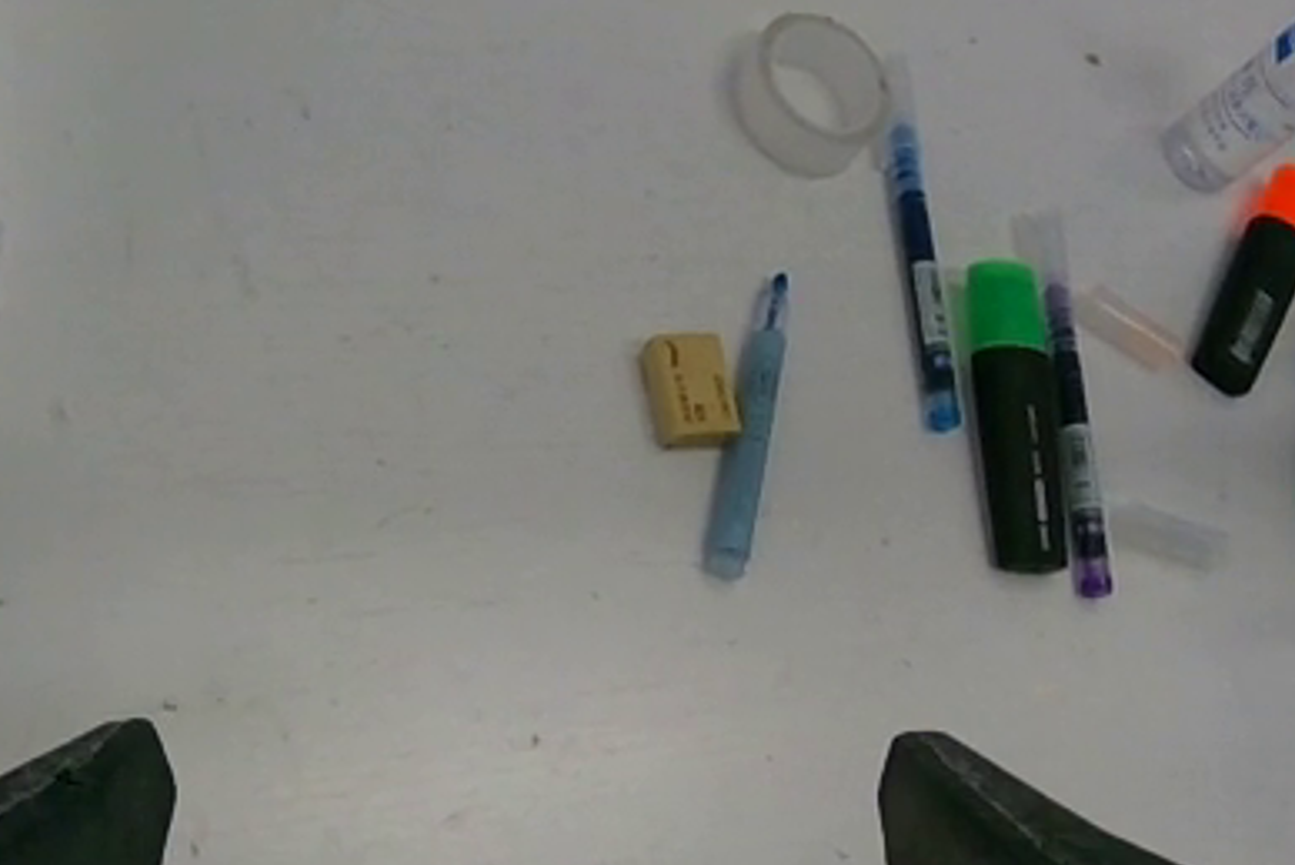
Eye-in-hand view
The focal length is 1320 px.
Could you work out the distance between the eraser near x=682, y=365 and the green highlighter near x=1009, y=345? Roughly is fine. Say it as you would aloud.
twelve centimetres
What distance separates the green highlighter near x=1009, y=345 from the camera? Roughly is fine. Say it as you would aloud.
forty-three centimetres
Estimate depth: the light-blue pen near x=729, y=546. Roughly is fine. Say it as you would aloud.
thirty-eight centimetres
